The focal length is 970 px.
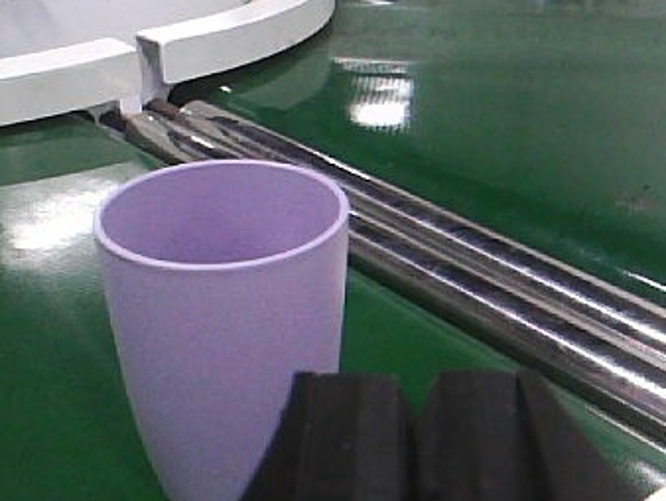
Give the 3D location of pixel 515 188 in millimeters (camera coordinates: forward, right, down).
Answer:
(552, 105, -36)

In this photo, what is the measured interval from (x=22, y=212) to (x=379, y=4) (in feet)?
1.584

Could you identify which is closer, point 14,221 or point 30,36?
point 14,221

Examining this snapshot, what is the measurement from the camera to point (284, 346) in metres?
0.292

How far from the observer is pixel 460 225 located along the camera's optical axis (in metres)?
0.516

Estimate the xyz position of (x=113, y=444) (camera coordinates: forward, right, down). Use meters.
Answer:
(0.366, -0.078, 0.069)

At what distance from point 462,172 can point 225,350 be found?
12.49 inches

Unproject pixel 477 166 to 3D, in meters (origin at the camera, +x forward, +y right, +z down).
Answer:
(0.581, 0.087, -0.051)

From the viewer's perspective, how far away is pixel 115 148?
621 millimetres

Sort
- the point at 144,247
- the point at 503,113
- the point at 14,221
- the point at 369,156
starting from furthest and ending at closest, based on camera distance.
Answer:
the point at 503,113 → the point at 369,156 → the point at 14,221 → the point at 144,247

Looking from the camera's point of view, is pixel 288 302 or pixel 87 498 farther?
pixel 87 498

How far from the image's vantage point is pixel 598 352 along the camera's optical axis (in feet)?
1.360

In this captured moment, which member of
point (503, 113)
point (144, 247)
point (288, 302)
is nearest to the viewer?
point (288, 302)

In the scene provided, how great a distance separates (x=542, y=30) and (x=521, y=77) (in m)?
0.138

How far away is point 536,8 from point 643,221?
440mm

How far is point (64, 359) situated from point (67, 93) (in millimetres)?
287

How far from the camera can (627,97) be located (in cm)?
67.3

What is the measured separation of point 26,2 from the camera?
112.0 centimetres

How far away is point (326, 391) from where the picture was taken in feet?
0.362

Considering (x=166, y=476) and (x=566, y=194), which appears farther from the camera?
(x=566, y=194)

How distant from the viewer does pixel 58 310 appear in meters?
0.449

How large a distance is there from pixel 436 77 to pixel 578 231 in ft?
0.844

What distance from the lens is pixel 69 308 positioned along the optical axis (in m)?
0.450
